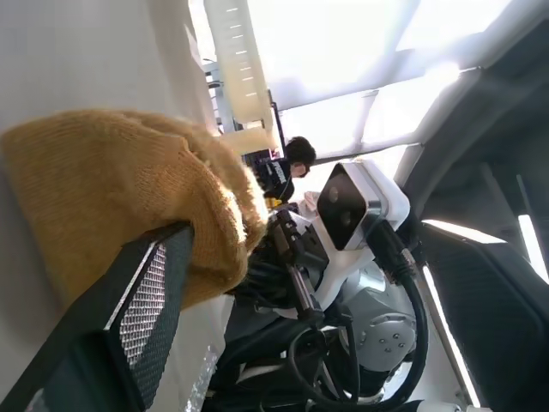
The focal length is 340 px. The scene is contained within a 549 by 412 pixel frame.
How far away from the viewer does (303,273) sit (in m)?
0.190

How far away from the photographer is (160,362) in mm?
75

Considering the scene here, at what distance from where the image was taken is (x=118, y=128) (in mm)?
97

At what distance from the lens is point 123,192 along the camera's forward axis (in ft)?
0.333

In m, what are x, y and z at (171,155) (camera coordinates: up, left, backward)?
(0.015, 0.030, -0.098)

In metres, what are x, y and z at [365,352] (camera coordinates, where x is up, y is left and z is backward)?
(-0.116, -0.073, -0.268)

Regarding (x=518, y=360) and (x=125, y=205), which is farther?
(x=125, y=205)

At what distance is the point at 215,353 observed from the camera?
29.4 cm

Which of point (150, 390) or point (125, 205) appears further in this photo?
point (125, 205)

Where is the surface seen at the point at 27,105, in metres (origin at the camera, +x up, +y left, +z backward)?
(0.037, 0.090, -0.120)

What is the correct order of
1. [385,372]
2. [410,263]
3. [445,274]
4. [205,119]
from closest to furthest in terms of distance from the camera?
[445,274]
[410,263]
[385,372]
[205,119]

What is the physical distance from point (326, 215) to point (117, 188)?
0.420 feet

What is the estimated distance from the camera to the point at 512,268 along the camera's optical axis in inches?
2.67

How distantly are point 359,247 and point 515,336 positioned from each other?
0.132 meters

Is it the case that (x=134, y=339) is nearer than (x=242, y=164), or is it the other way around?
(x=134, y=339)

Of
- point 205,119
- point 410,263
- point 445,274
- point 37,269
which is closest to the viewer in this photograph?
point 445,274

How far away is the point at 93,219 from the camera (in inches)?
4.19

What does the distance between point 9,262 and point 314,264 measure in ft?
0.465

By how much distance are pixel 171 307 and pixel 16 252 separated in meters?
0.057

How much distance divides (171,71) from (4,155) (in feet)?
1.065

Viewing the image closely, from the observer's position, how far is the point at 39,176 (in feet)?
0.331

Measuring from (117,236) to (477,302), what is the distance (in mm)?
102

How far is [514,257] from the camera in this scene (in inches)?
2.78
